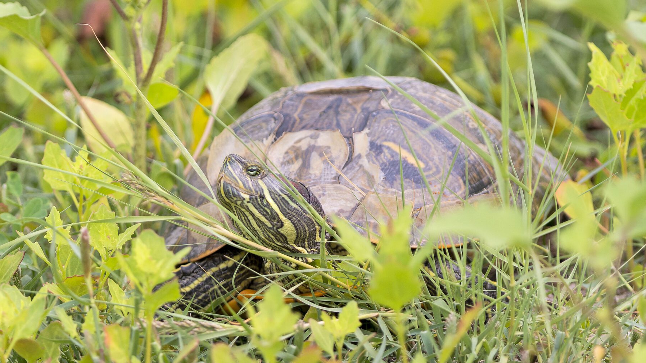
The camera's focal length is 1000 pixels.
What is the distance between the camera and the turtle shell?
20.1 in
